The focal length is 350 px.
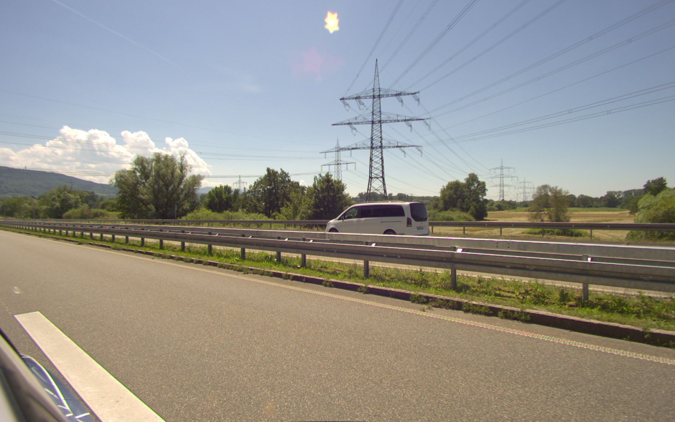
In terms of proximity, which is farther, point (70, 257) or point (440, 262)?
point (70, 257)

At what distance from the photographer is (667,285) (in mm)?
4330

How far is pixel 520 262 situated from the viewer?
540cm

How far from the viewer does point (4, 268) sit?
1039 centimetres

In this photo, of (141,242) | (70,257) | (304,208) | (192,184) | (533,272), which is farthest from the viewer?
(192,184)

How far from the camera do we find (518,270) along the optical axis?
5.44m

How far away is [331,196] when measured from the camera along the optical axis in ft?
136

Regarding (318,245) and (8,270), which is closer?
(318,245)

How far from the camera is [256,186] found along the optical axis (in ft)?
245

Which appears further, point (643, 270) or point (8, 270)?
point (8, 270)

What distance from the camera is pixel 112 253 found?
14.3 m

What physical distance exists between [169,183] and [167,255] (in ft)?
213

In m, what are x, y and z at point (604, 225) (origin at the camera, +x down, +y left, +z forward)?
(0.69, -12.39, 15.96)

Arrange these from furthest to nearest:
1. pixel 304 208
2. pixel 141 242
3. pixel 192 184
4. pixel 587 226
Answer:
pixel 192 184 > pixel 304 208 > pixel 141 242 > pixel 587 226

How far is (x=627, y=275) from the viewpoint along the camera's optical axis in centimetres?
463

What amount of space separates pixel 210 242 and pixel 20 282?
4.67m

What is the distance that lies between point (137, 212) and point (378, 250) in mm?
77151

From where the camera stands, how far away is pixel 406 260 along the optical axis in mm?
6694

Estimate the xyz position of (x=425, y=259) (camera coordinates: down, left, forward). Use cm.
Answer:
(89, -174, 652)

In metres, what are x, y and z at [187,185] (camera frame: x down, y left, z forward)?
(-5.04, 30.66, 74.45)

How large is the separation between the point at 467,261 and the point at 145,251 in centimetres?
1250

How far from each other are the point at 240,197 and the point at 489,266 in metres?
71.2

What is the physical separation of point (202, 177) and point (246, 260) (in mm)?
71613
